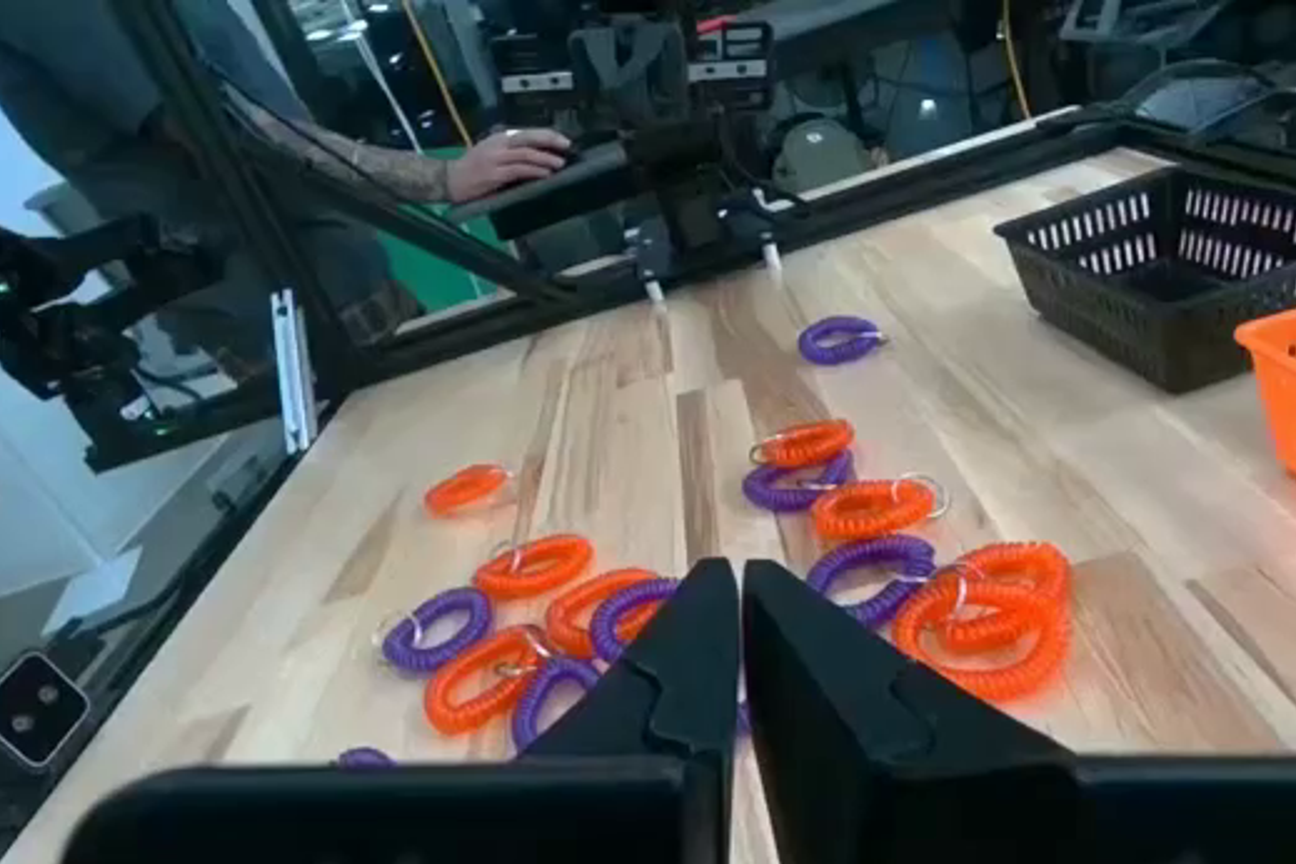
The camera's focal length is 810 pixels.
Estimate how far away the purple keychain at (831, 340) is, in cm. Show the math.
Physical size ~ 5.5 cm
Opposite edges: (800, 340), (885, 340)
Size in pixels = 885 - 800 = 85 px
Depth = focal length * physical size / size in pixels = 810 * 5.5 / 85 = 52.4 cm
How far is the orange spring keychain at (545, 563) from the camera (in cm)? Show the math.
Physical size ~ 5.8 cm
Opposite edges: (479, 588), (589, 547)
Size in pixels = sqrt((589 - 479)**2 + (588 - 547)**2) = 117 px
Depth = focal length * physical size / size in pixels = 810 * 5.8 / 117 = 40.2 cm
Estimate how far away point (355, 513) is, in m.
0.534
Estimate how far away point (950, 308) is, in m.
0.519
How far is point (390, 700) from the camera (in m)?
0.356
